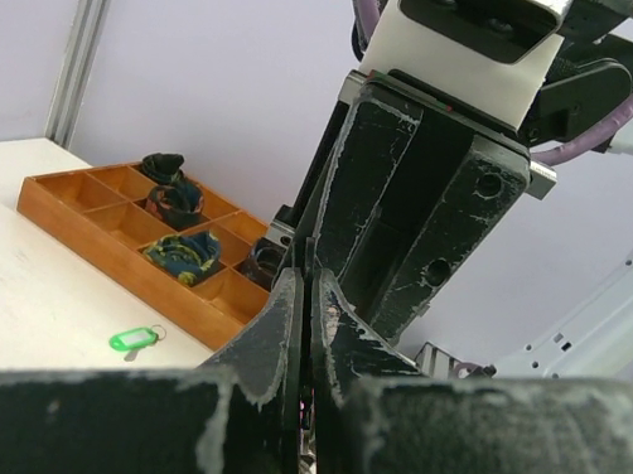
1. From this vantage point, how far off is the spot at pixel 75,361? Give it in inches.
Around 17.9 in.
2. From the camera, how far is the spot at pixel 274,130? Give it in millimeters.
Around 765 mm.
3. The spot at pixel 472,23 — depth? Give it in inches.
Around 5.5 in.
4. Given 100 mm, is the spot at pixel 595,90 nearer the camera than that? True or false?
False.
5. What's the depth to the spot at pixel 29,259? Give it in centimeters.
Around 54.5 cm.
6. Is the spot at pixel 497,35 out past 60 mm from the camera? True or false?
True.
